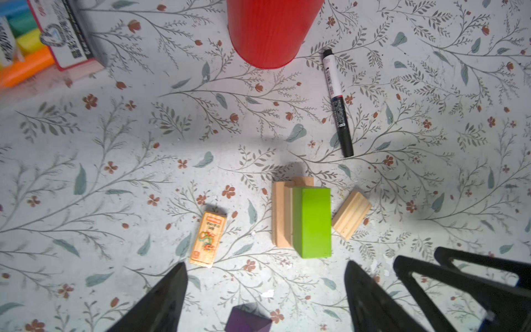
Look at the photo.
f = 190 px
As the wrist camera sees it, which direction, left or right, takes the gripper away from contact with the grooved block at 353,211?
Left
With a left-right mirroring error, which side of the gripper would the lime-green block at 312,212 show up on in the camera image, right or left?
Left
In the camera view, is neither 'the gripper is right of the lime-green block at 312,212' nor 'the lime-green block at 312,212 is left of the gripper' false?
No
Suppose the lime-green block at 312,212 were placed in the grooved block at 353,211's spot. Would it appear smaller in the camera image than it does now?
Yes
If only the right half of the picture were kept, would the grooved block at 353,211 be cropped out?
No
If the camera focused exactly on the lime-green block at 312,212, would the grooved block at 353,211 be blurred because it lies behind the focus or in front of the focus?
Behind the focus
